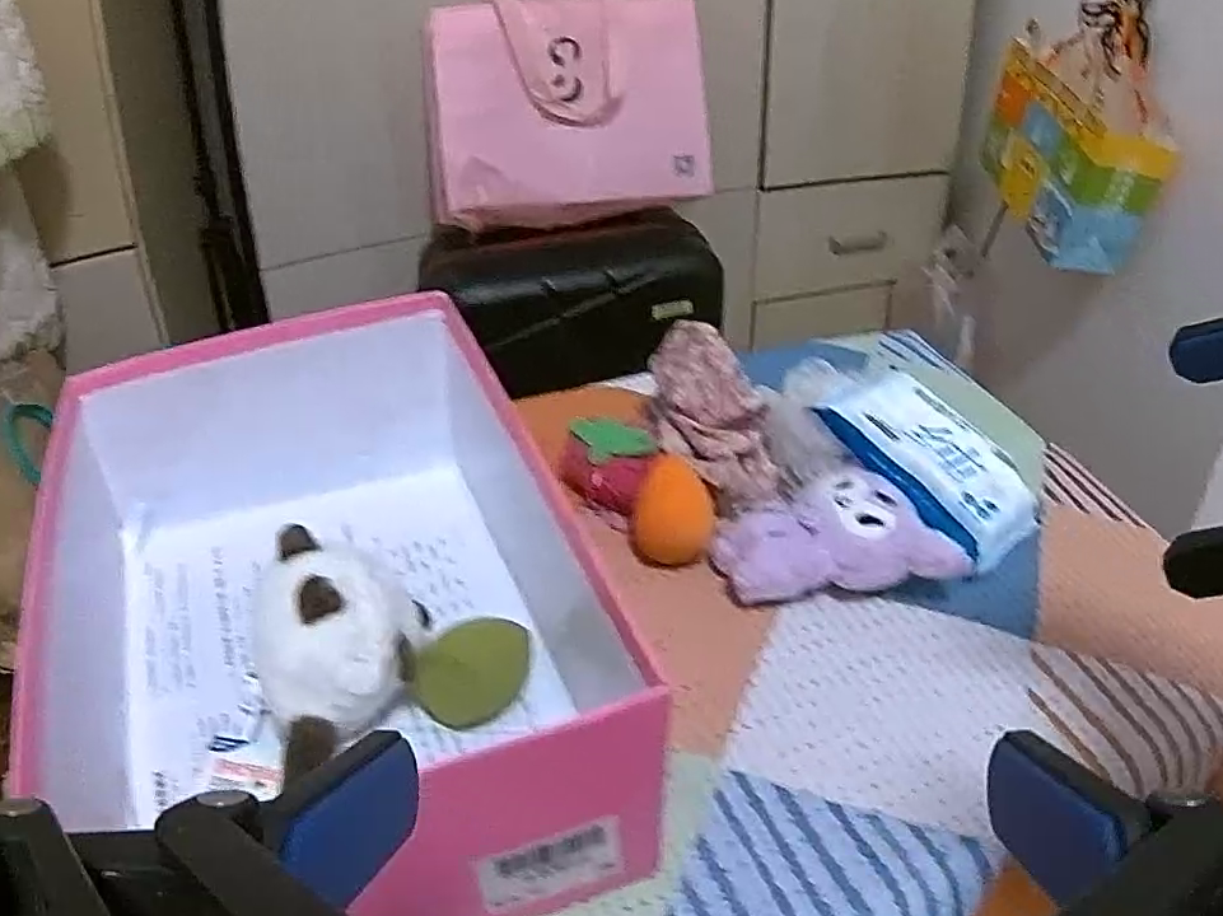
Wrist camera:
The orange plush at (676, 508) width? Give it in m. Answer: 0.04 metres, roughly.
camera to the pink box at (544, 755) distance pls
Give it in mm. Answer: 262 millimetres from the camera.
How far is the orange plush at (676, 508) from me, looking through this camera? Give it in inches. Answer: Roughly 18 inches.
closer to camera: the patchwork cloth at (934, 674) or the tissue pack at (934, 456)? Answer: The patchwork cloth is in front.
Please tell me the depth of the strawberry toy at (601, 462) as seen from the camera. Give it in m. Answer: Around 0.49 metres.
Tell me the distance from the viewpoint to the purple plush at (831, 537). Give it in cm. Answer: Estimated at 45 centimetres.
